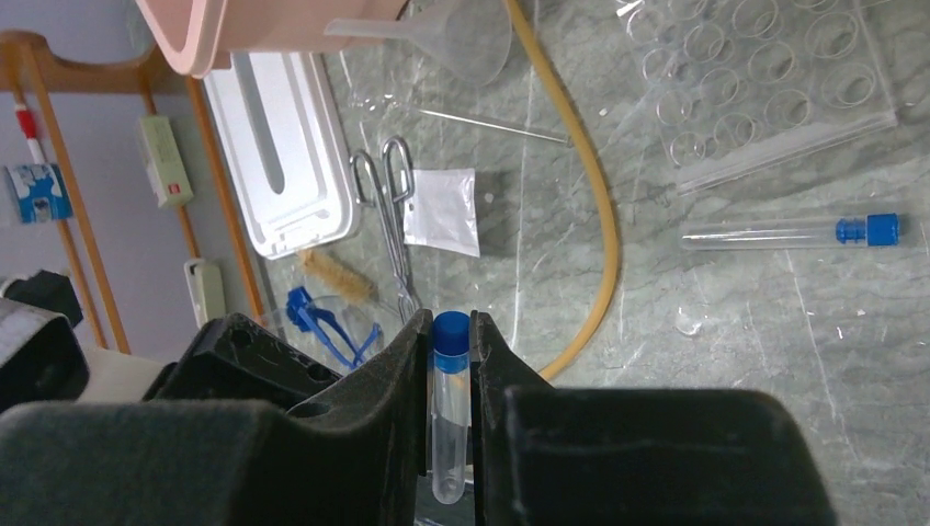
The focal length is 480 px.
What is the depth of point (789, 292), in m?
0.220
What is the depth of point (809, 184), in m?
0.205
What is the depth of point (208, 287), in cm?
64.0
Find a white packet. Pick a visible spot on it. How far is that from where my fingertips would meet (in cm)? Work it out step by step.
Where the fingertips would meet: at (455, 320), depth ≈ 14.9 cm
White packet: at (440, 224), depth ≈ 35.1 cm
Ahead = object depth - fingertip depth = 35.1 - 14.9 = 20.2 cm
Right of the fingertips ≈ -1.9 cm
Down from the fingertips ≈ -4.6 cm
Straight-line distance = √(ahead² + right² + down²) = √(20.2² + (-1.9)² + (-4.6)²) = 20.8 cm
